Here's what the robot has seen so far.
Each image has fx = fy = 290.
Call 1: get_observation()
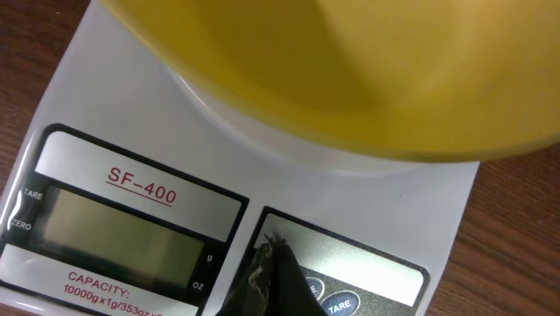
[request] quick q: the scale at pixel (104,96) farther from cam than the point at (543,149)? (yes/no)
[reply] No
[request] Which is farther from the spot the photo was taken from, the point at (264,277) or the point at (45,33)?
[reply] That would be the point at (45,33).
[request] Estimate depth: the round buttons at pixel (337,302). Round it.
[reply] Its depth is about 10 centimeters.
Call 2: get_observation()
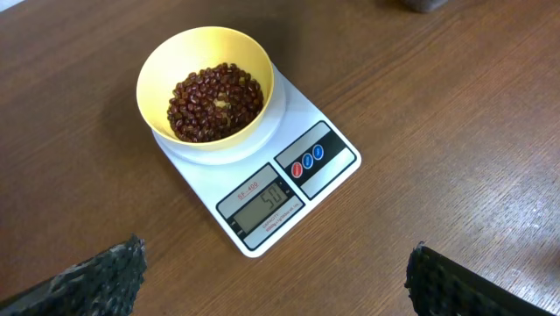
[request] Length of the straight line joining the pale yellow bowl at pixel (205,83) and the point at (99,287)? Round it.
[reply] My estimate is 24 centimeters.
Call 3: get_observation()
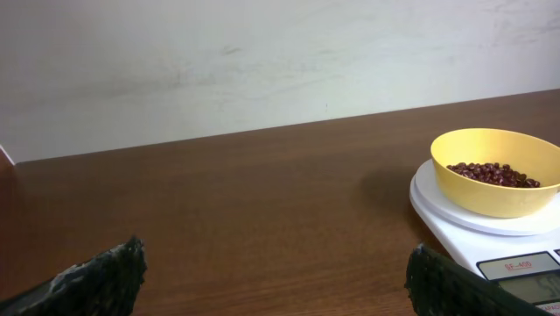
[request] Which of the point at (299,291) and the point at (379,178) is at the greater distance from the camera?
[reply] The point at (379,178) is the more distant one.
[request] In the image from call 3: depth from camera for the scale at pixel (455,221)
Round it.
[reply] 29 centimeters.
